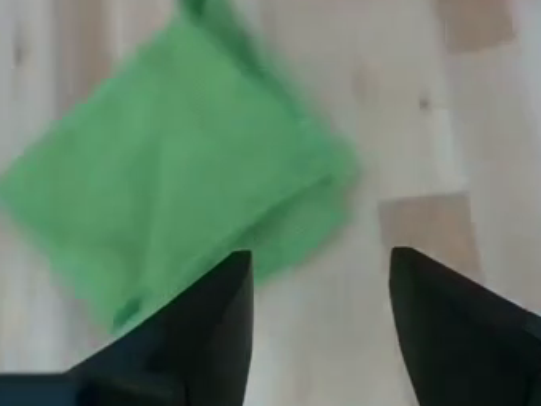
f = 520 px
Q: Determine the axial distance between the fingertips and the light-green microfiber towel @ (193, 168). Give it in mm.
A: 134 mm
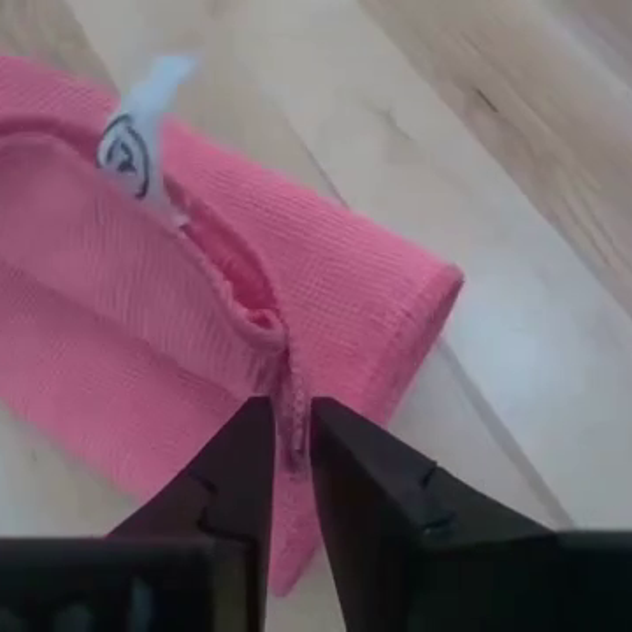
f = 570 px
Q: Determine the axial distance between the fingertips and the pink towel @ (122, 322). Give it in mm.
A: 28 mm
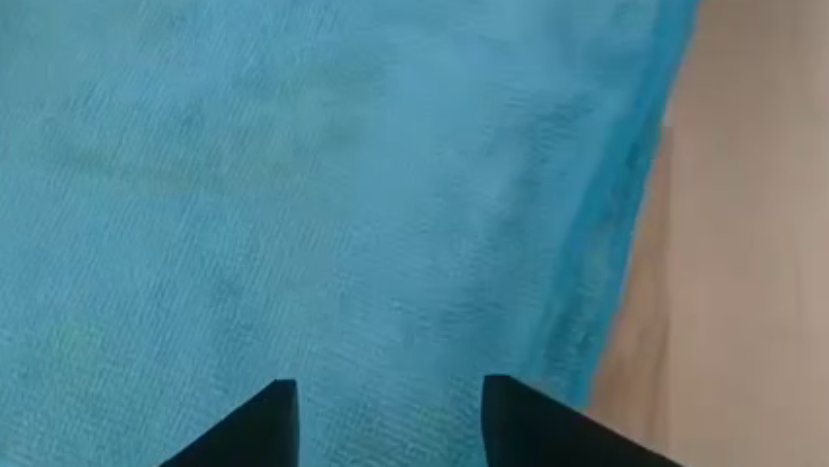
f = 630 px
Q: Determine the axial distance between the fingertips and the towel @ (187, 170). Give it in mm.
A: 63 mm
